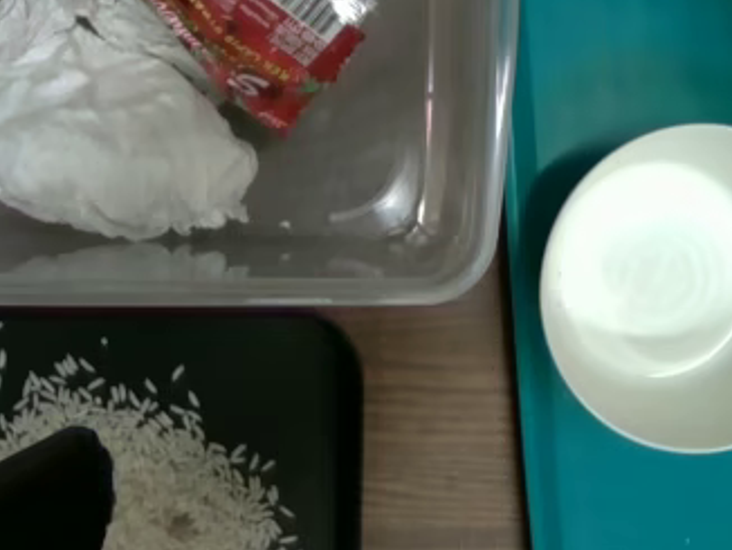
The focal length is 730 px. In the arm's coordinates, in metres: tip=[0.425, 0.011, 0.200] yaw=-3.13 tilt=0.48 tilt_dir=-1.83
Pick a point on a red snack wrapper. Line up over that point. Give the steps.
Red snack wrapper: at (266, 14)
Where the gripper would land: (389, 299)
Error right in the image ≈ -0.047 m
Error up in the image ≈ 0.106 m
Image right, in the arm's axes = (cos(yaw), sin(yaw)) = (cos(-3.13), sin(-3.13)) = (-1.000, -0.012)
Image up, in the arm's axes = (-sin(yaw), cos(yaw)) = (0.012, -1.000)
Move = error right * image right + error up * image up = -0.047 * (-1.000, -0.012) + 0.106 * (0.012, -1.000) = (0.048, -0.105) m
Goal = tip + move = (0.425, 0.011) + (0.048, -0.105) = (0.473, -0.094) m
Length of the move = sqrt(0.048^2 + (-0.105)^2) = 0.115 m
Lined up to begin with (within 0.02 m)? 0.115 >= 0.02, so no
